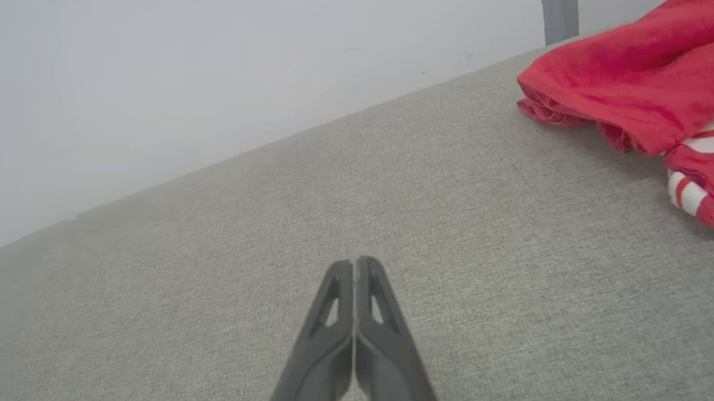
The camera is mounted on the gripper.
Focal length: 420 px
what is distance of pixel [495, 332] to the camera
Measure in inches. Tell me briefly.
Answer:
Roughly 7.5 inches.
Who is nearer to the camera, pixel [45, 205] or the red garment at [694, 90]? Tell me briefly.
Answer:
Pretty sure it's the red garment at [694, 90].
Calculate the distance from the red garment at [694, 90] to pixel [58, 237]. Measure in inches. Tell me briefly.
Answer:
22.4 inches
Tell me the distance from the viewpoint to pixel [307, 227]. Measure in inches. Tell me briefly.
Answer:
11.4 inches, roughly.
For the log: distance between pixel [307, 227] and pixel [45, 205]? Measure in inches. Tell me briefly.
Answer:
approx 24.0 inches
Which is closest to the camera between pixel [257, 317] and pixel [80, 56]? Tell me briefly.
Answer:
Pixel [257, 317], by the look of it.
